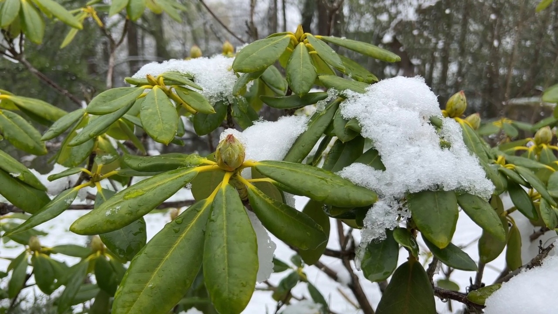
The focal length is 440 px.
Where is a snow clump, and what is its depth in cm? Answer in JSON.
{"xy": [408, 150], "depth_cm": 36.5}
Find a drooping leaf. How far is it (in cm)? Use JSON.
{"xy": [132, 203], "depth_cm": 31.3}
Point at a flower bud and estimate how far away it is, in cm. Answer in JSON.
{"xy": [230, 153], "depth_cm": 33.8}
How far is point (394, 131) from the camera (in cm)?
37.7
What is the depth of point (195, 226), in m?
0.32
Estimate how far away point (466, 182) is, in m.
0.35
